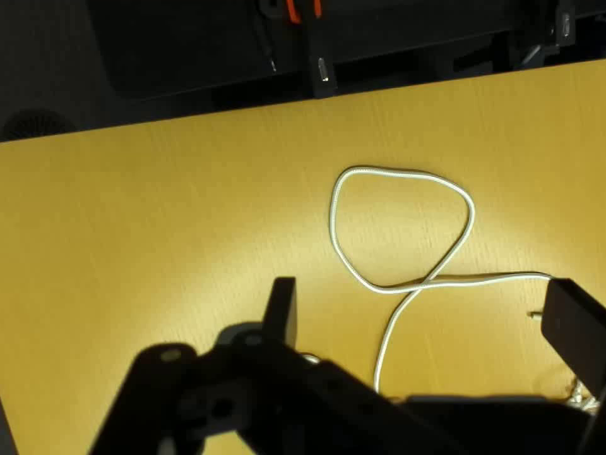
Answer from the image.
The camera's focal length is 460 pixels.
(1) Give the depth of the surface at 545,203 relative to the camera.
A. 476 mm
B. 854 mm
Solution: A. 476 mm
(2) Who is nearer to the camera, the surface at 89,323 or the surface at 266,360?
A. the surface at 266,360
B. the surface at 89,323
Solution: A. the surface at 266,360
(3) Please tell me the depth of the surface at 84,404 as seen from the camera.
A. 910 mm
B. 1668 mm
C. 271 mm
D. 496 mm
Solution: D. 496 mm
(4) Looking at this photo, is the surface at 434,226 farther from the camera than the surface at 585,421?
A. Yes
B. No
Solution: A. Yes
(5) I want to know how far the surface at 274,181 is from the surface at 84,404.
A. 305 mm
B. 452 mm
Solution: A. 305 mm
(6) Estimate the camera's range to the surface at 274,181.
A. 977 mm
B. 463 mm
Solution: B. 463 mm
